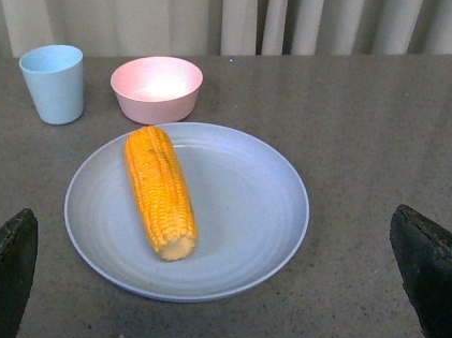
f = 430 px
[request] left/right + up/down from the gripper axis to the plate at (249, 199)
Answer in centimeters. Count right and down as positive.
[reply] 6.2, 20.4
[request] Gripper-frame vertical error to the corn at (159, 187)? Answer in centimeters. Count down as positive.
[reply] 16.5
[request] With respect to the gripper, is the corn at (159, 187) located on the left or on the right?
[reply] left
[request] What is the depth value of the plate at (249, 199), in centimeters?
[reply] 41.9
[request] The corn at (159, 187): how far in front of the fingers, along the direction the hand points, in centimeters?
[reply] 21.9
